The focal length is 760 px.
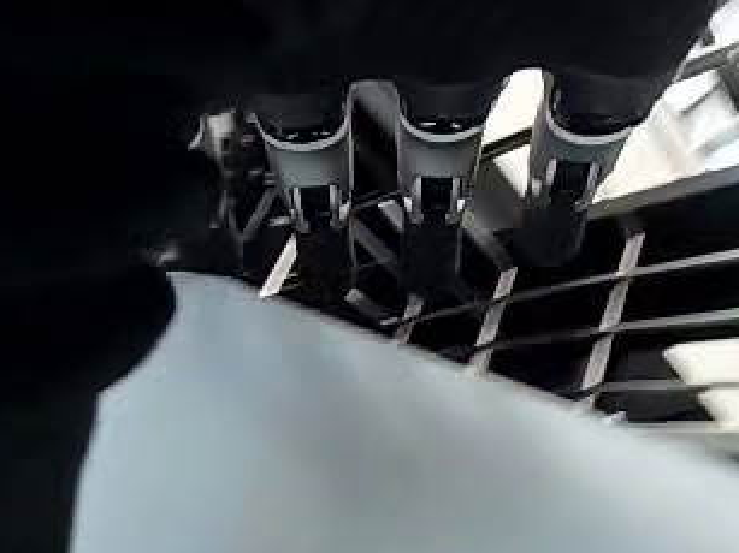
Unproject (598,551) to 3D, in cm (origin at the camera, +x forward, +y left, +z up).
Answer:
(9.4, -3.0, -3.6)

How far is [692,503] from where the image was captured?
9.7 centimetres

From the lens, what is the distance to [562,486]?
101 millimetres

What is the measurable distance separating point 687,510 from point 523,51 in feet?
0.20

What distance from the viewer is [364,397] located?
0.380 feet

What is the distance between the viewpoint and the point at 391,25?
75 mm

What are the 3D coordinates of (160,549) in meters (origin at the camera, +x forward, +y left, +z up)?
(0.104, 0.030, -0.039)

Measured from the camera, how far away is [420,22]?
0.08m

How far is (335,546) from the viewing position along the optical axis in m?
0.10

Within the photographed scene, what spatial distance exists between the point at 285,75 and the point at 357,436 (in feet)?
0.18

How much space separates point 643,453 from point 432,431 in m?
0.03

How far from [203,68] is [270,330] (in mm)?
74

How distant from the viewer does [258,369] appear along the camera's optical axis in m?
0.12

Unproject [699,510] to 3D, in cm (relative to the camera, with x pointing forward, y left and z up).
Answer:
(9.6, -4.3, -3.1)

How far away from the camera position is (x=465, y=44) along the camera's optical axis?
8.0 cm

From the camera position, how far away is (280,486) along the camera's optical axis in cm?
10.9
